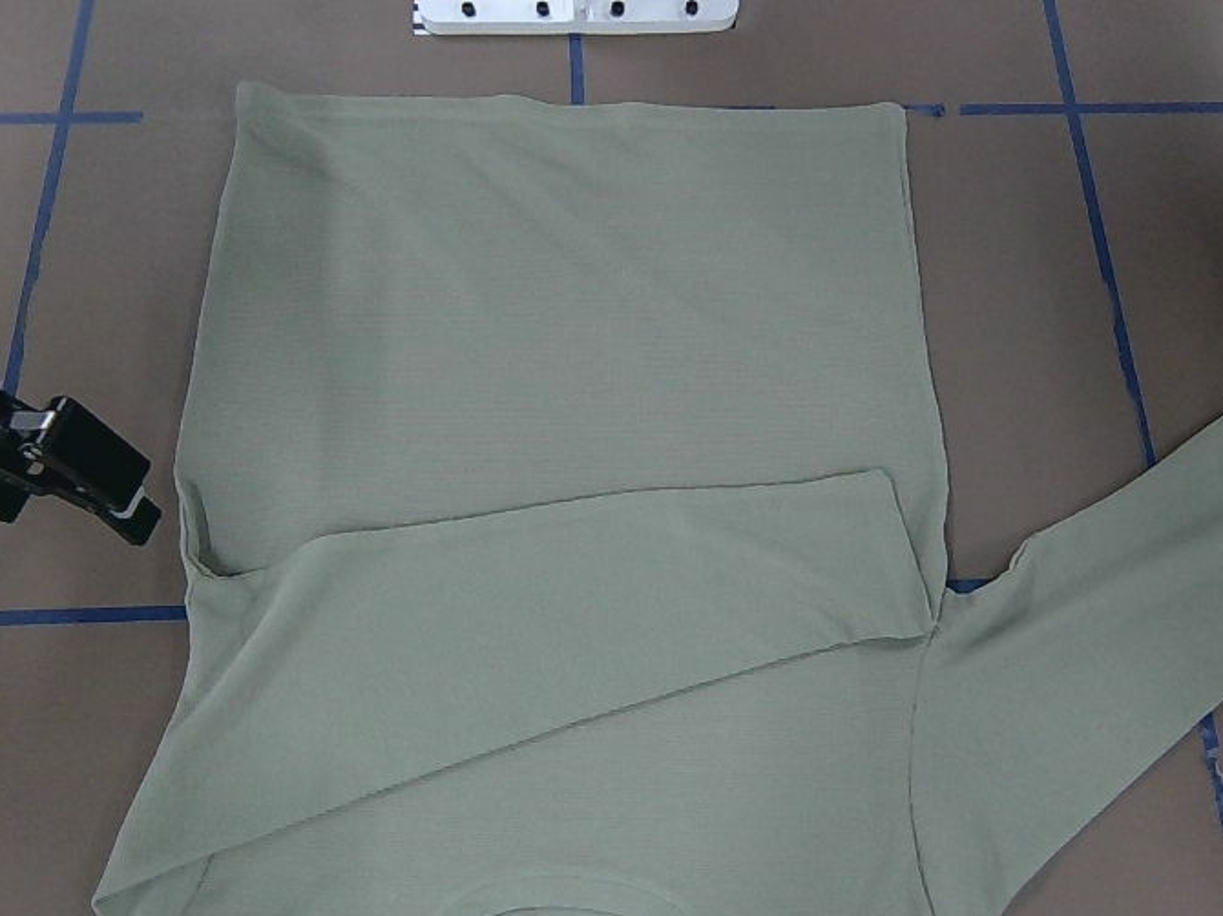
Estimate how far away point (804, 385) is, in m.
0.902
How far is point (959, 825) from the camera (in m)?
0.780
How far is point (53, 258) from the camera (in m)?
0.922
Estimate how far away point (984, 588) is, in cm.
83.3
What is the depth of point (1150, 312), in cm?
95.2
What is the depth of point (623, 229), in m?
0.954
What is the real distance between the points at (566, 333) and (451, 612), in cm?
22.3
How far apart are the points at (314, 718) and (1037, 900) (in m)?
0.459
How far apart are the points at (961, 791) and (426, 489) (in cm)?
40.0
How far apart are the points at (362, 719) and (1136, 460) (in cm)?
55.7
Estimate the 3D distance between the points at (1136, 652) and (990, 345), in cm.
24.1
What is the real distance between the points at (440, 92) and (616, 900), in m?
0.626
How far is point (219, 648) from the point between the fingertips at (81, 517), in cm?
15.9
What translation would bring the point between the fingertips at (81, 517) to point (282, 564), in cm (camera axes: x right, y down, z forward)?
5.6, 4.2, 16.2
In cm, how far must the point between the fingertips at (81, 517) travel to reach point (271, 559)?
17.8
